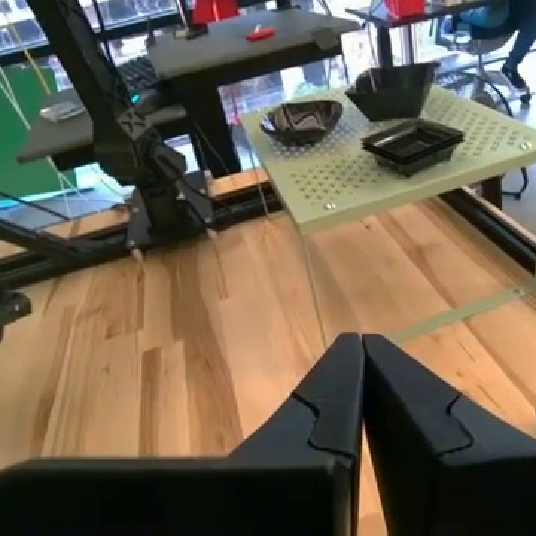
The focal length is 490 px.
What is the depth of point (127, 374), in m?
0.480
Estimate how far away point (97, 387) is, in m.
0.472
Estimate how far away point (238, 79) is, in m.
1.037
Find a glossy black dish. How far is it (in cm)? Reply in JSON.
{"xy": [300, 124], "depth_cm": 48.0}
